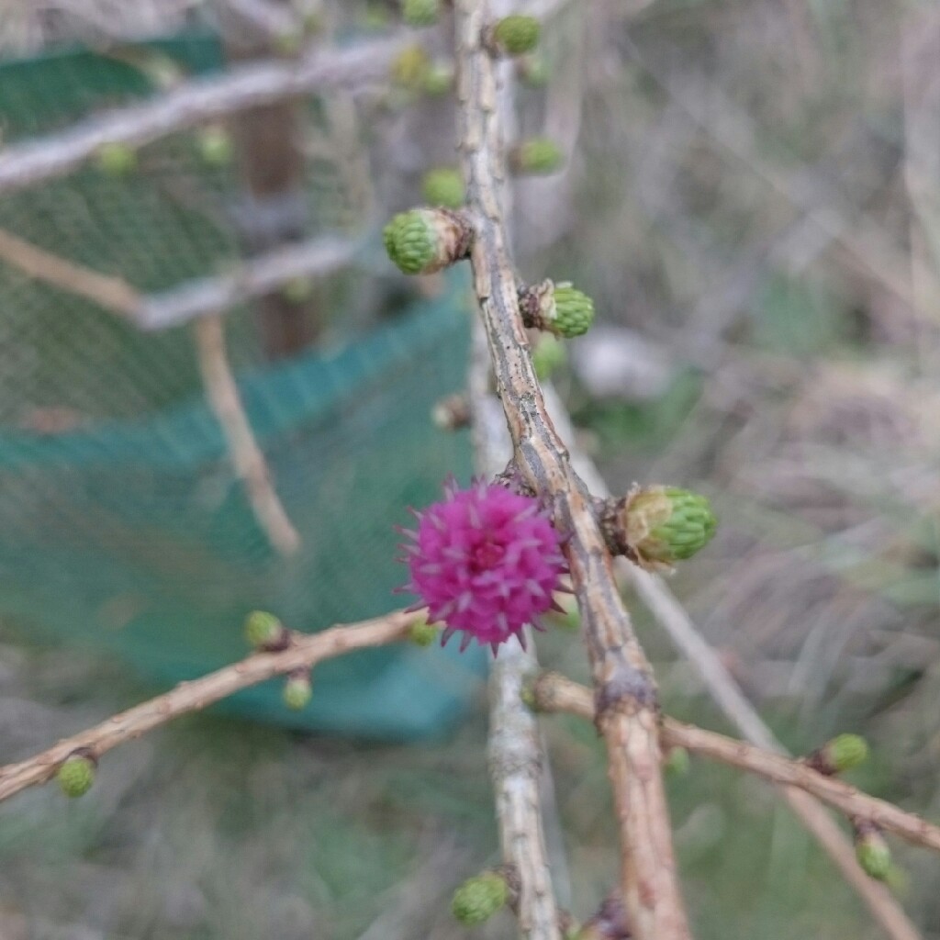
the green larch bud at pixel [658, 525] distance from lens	10.7 cm
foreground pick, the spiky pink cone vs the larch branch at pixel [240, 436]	The spiky pink cone
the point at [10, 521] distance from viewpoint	22.0 cm
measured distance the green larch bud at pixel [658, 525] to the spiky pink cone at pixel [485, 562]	1.3 cm
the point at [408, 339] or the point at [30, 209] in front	The point at [408, 339]
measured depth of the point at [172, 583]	24.1 cm
